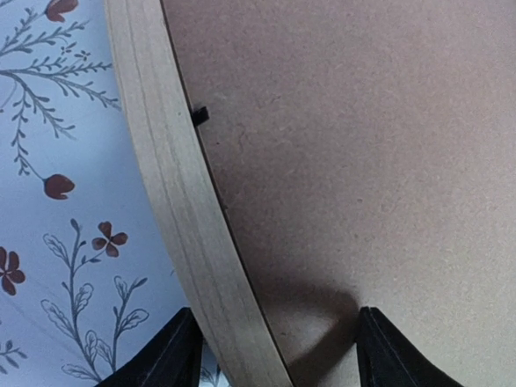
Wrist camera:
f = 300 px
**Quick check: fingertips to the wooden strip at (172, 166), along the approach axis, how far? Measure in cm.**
0.8 centimetres

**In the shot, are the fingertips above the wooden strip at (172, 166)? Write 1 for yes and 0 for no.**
0

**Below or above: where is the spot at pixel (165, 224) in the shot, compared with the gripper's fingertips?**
above

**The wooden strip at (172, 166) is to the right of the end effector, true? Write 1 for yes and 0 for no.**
0

